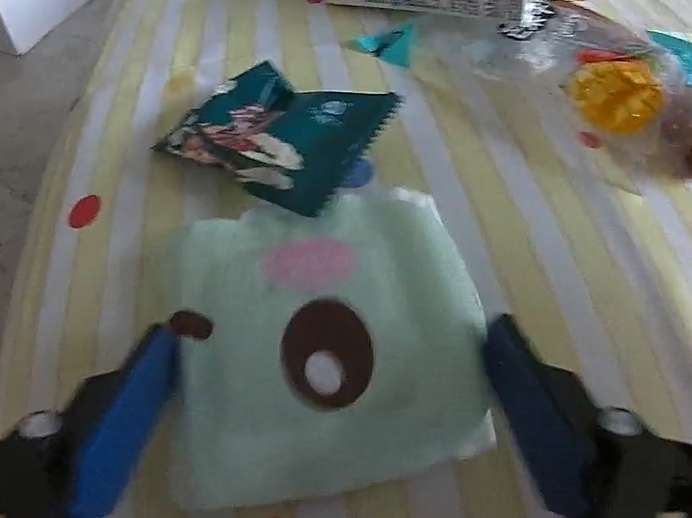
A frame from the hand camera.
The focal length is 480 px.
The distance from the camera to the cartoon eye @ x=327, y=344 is 4.3 inches.
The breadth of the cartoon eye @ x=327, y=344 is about 0.8 inches.
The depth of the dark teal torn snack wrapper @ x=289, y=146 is 5.7 inches.
